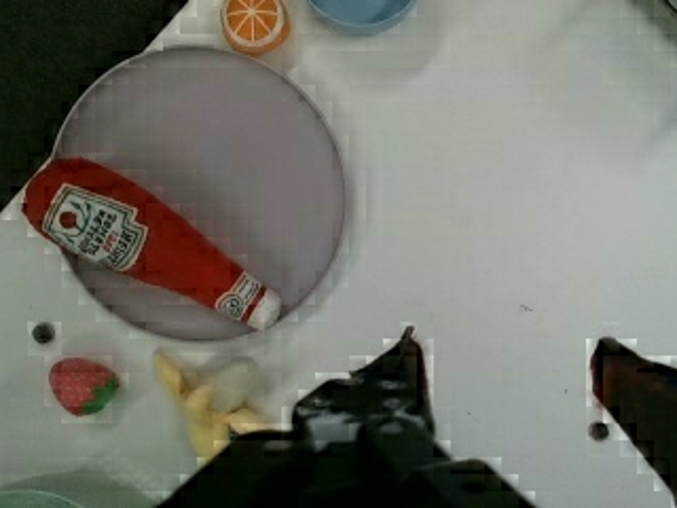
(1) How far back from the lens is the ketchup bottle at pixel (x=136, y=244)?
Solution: 0.498 metres
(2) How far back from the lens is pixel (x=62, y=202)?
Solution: 0.481 metres
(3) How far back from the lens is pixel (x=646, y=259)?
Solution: 0.540 metres
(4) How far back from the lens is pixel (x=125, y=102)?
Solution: 0.561 metres
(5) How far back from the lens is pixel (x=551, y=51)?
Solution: 0.548 metres
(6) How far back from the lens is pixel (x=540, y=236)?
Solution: 0.548 metres
